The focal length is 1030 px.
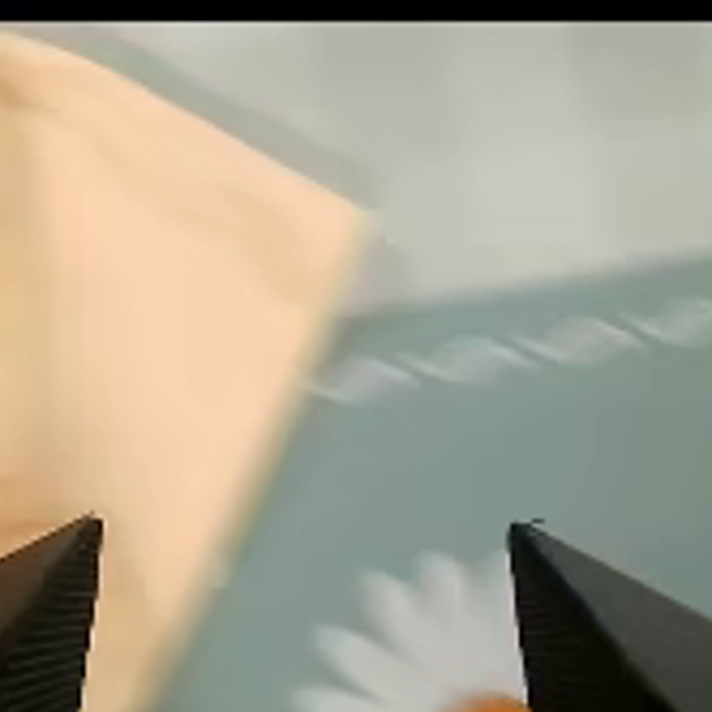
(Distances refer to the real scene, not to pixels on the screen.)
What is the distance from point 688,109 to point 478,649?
173 mm

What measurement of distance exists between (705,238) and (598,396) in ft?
0.19

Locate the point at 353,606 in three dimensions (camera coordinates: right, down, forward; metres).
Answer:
(-0.001, 0.074, 0.303)

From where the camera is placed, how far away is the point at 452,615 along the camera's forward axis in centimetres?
30.6

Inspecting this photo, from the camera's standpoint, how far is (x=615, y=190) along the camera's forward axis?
1.020ft

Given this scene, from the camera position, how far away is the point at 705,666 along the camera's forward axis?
3.39 inches

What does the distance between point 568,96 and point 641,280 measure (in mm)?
59

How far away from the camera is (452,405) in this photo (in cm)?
30.6

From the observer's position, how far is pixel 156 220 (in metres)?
0.29

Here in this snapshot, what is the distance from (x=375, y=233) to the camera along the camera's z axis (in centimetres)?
30.3

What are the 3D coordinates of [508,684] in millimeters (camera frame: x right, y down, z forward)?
(46, 98, 307)

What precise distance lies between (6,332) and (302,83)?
110 millimetres

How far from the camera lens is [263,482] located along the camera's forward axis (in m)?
0.30

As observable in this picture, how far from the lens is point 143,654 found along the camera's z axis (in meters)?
0.30

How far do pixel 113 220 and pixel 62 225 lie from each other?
0.01 meters

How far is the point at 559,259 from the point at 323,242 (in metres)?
0.07

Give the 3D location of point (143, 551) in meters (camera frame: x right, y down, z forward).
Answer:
(-0.061, 0.057, 0.295)

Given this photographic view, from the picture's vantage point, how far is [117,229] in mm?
293
